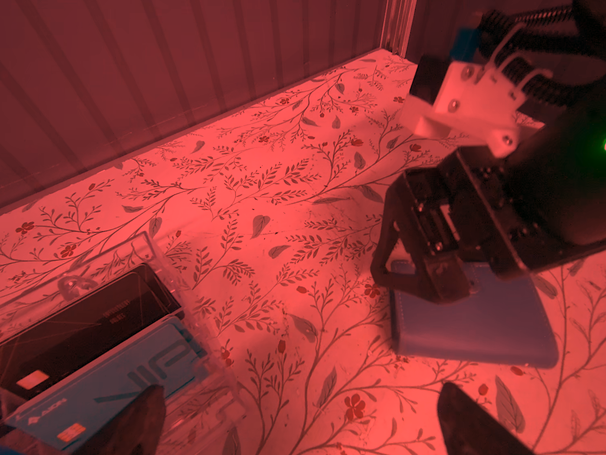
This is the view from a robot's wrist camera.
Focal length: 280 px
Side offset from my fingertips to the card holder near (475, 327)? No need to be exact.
About 126 mm right.
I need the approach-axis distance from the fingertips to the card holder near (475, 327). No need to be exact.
About 85 mm, forward only.
